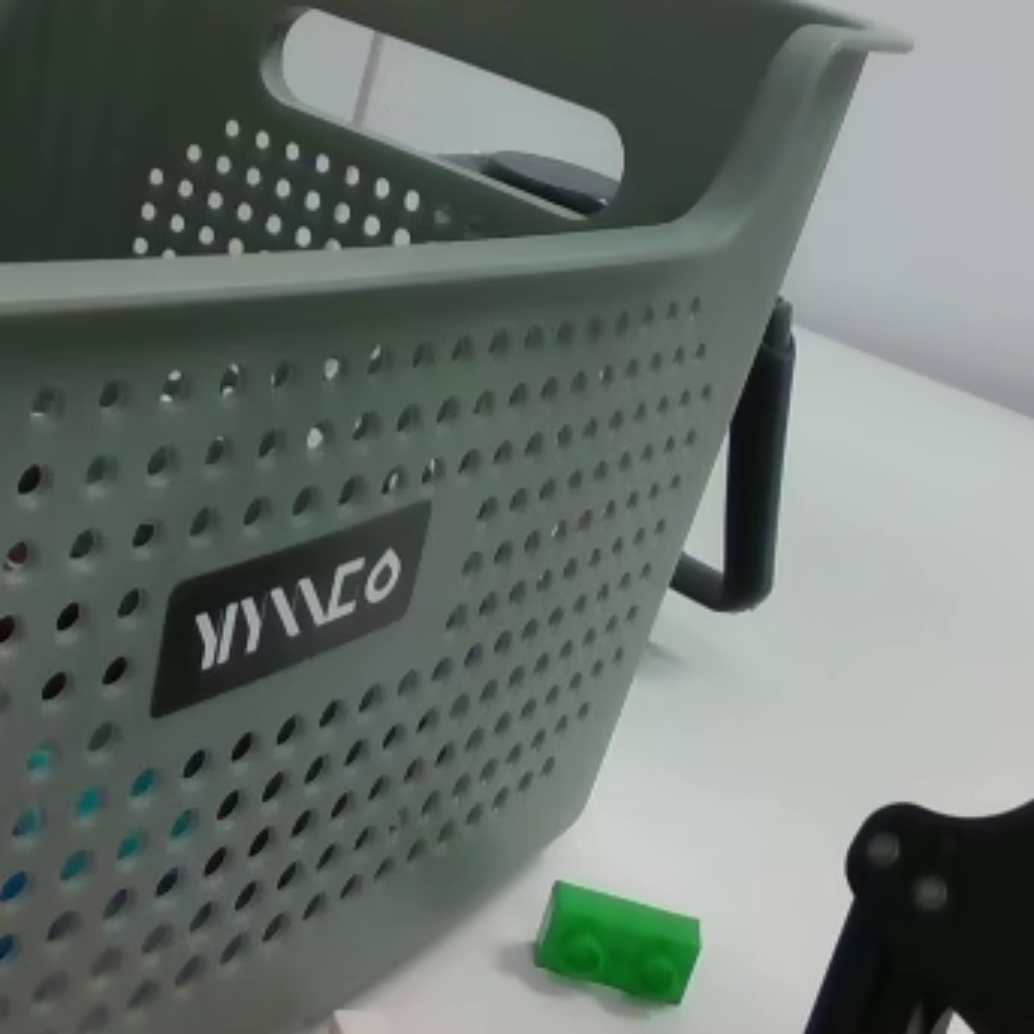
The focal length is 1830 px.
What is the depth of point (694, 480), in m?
0.39
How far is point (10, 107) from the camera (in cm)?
50.3
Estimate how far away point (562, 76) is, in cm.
43.9
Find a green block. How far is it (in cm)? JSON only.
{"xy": [607, 939], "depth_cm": 37.6}
